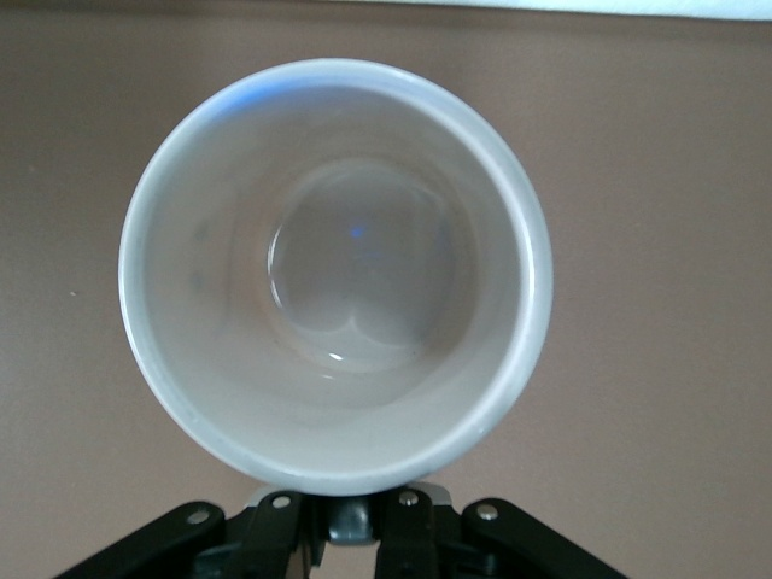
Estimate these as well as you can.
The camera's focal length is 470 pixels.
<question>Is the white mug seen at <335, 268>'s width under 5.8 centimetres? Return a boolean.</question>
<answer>false</answer>
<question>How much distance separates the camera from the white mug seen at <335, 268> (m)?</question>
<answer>0.188</answer>
